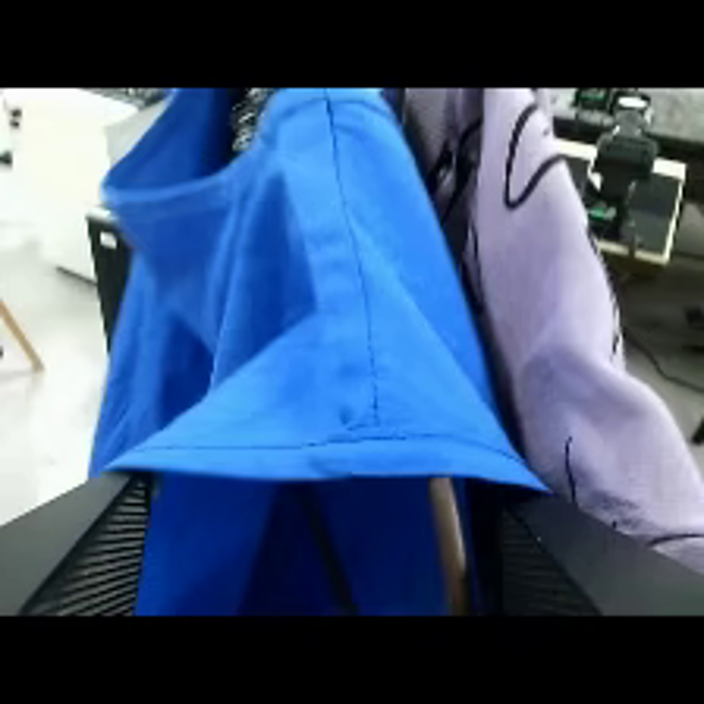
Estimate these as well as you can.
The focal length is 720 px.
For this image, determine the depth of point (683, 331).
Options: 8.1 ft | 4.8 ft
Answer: 8.1 ft
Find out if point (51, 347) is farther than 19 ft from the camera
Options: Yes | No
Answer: No
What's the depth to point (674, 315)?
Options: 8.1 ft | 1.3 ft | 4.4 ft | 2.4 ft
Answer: 8.1 ft
